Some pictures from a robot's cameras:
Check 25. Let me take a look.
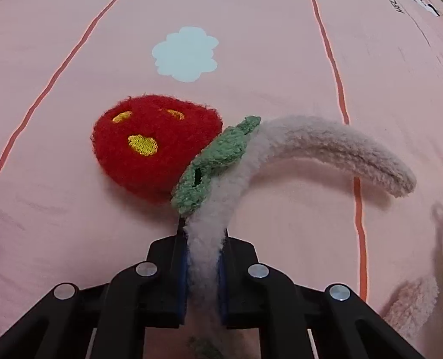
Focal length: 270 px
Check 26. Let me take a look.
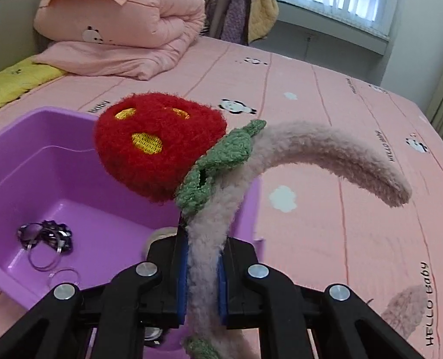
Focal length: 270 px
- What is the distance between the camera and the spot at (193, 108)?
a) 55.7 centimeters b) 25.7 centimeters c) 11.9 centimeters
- c) 11.9 centimeters
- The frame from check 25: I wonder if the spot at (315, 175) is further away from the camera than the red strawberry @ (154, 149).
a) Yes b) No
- a) Yes
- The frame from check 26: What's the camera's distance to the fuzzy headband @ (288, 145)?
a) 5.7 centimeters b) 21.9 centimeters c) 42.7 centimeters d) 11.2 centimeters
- d) 11.2 centimeters
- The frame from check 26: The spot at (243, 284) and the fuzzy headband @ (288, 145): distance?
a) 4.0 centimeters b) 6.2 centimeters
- b) 6.2 centimeters
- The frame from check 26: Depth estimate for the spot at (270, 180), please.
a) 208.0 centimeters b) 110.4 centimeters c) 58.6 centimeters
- c) 58.6 centimeters
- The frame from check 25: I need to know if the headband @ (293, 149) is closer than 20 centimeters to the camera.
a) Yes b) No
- a) Yes
